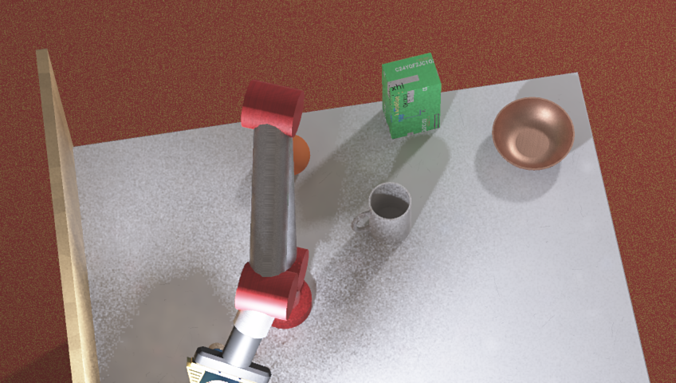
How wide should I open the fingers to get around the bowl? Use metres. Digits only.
0.15
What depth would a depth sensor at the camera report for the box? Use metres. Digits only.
4.16
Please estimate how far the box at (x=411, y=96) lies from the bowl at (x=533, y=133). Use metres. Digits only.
0.27
